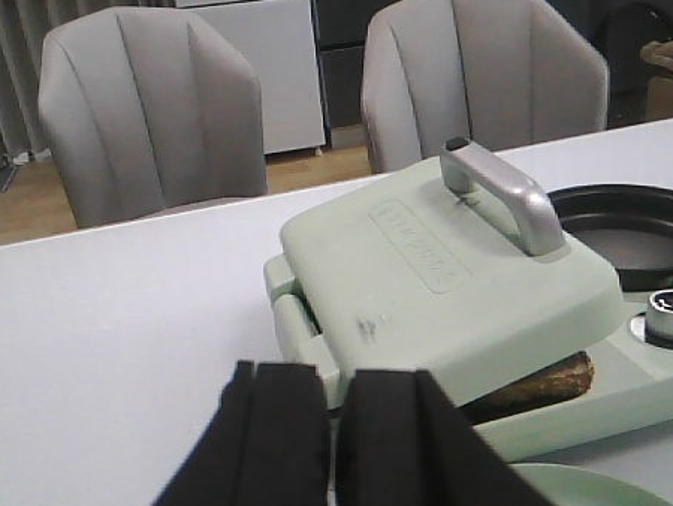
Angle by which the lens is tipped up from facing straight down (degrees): 65
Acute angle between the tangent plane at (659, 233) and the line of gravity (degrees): 84
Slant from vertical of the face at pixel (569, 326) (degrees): 10
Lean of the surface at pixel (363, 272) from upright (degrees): 77
